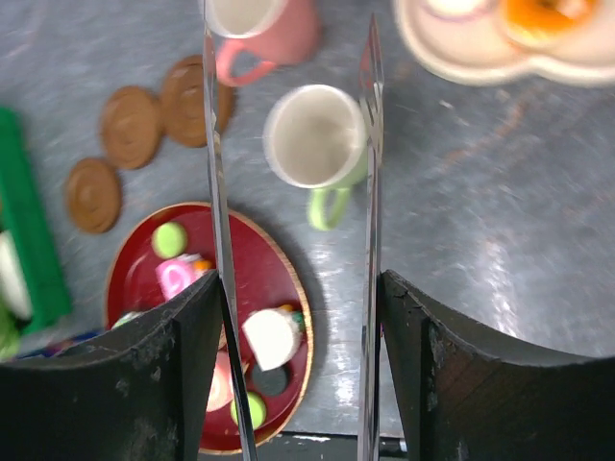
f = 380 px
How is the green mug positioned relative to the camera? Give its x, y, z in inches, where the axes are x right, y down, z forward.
(0.3, -3.5, 14.1)
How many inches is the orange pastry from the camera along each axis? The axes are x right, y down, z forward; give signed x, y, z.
(7.3, -6.7, 11.5)
